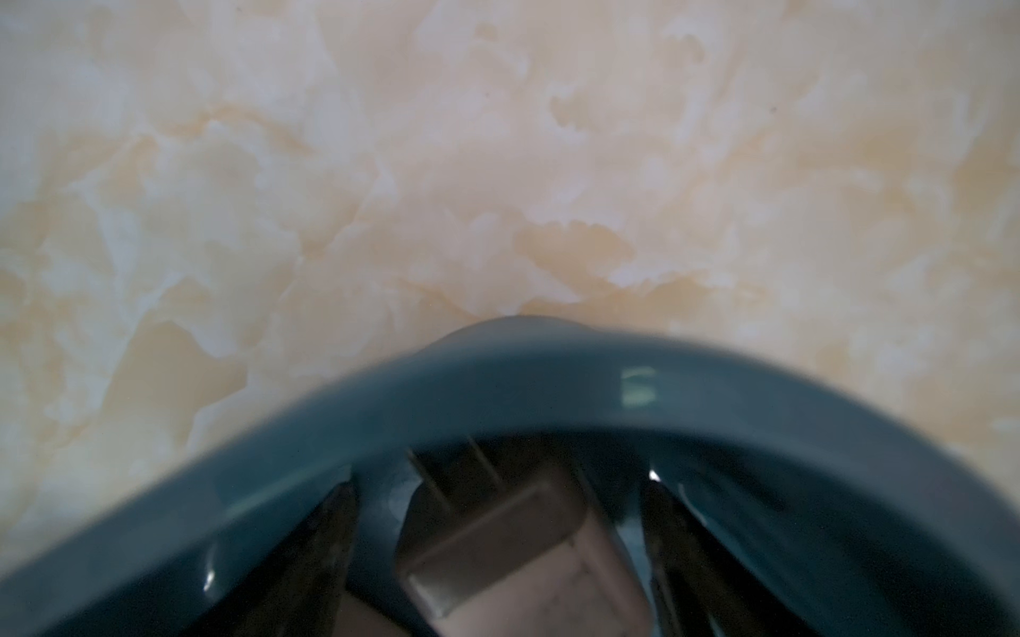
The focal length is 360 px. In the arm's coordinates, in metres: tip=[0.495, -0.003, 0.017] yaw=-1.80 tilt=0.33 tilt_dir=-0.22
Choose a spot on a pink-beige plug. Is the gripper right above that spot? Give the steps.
Pink-beige plug: at (513, 551)
Spot straight below the gripper: (503, 515)
Gap right in the picture ≈ 0.002 m
Gap up in the picture ≈ 0.012 m (measured in the arm's xy plane; from this camera angle, the point appears below the landing spot)
Picture right, in the arm's axes = (cos(yaw), sin(yaw)) = (cos(-1.80), sin(-1.80)) = (-0.227, -0.974)
Picture up, in the arm's axes = (-sin(yaw), cos(yaw)) = (0.974, -0.227)
Move = gap right × picture right + gap up × picture up = 0.002 × (-0.227, -0.974) + 0.012 × (0.974, -0.227) = (0.011, -0.005) m
Goal = tip + move = (0.495, -0.003) + (0.011, -0.005) = (0.506, -0.008) m
Length of the move = √(0.011² + (-0.005)²) = 0.012 m
Lined up (within 0.02 m)? 0.012 < 0.02, so yes
